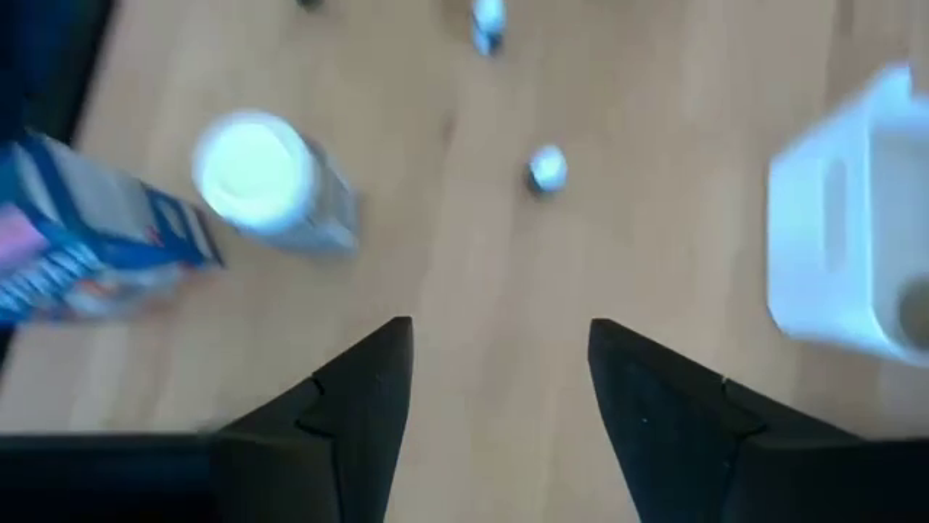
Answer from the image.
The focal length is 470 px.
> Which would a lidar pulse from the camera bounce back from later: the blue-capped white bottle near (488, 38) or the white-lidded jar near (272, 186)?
the blue-capped white bottle
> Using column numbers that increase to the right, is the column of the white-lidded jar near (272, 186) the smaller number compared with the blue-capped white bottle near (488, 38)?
yes
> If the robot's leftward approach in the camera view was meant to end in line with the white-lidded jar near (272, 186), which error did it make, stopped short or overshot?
stopped short
